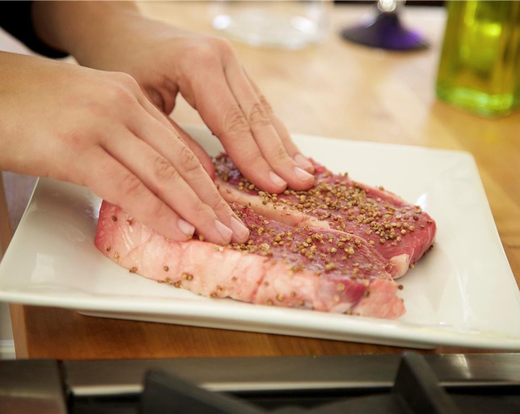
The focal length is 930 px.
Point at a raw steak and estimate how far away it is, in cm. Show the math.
Location: (259, 264)
Opposite edges: (95, 239), (399, 287)
Span in the image = √((399 - 95)² + (287 - 239)²) = 308 px
Actual span ≈ 21.0 cm
Depth = focal length · actual span / span in the image = 930 · 21.0 / 308 = 63.4 cm
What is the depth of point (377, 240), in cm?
69.3
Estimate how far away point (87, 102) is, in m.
0.616
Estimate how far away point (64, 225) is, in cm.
66.6
